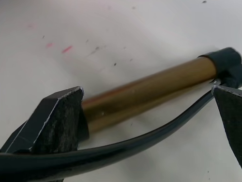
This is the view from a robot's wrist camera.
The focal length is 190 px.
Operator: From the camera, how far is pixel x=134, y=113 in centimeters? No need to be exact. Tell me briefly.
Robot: Close to 17cm.
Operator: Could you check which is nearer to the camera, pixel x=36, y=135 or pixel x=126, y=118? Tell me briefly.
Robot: Going with pixel x=36, y=135.
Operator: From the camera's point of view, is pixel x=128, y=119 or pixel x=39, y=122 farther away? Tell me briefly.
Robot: pixel x=128, y=119
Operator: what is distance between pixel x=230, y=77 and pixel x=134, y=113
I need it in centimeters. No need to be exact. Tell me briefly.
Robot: It comes to 12cm.
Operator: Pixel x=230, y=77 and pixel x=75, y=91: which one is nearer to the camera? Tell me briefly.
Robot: Pixel x=75, y=91 is closer.
